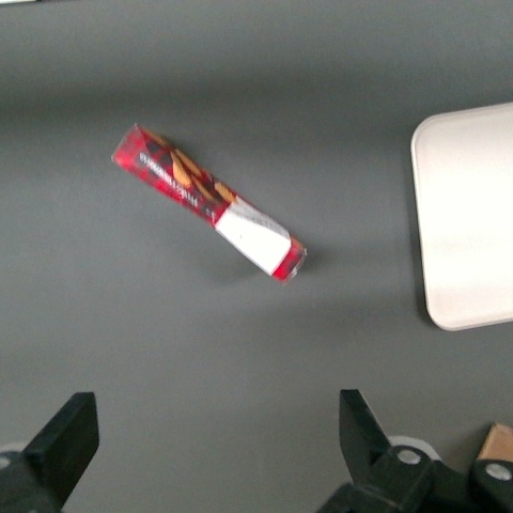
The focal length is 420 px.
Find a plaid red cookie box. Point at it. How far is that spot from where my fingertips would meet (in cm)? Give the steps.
Where the fingertips would meet: pixel (214, 394), depth ~ 16.3 cm
Plaid red cookie box: pixel (143, 154), depth ~ 39.9 cm
Ahead = object depth - fingertip depth = 39.9 - 16.3 = 23.6 cm
Right of the fingertips ~ -8.6 cm
Down from the fingertips ~ -15.6 cm
Straight-line distance = sqrt(ahead**2 + right**2 + down**2) = sqrt(23.6**2 + (-8.6)**2 + (-15.6)**2) = 29.6 cm
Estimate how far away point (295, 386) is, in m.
0.548
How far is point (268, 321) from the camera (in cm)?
53.3
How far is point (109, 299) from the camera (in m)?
0.525
